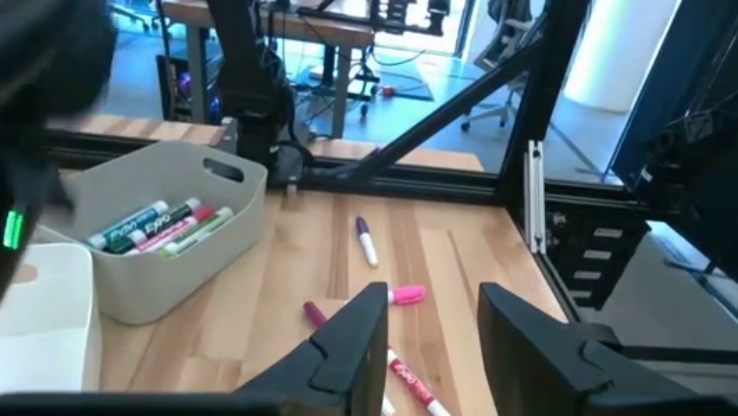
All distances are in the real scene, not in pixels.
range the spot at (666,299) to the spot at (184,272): 2.2 m
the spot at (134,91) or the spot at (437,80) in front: the spot at (134,91)
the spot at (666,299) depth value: 1.9 m
